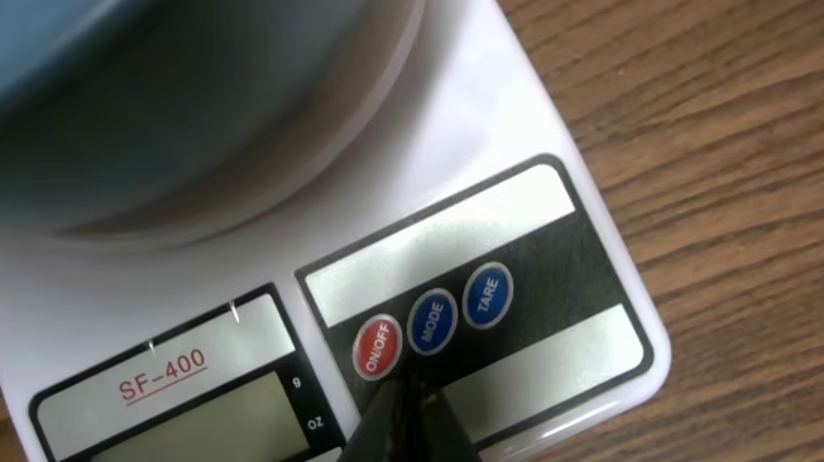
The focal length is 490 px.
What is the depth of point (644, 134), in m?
0.14
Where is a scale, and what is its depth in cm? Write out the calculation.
Pixel: (197, 354)
Opposite edges: (20, 435), (581, 159)
Span in the image = √((581 - 20)² + (435 - 159)²) = 625 px
Physical span ≈ 15.1 cm
Depth = focal length · physical span / span in the image = 490 · 15.1 / 625 = 11.8 cm
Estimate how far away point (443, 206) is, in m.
0.12
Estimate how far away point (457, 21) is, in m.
0.12
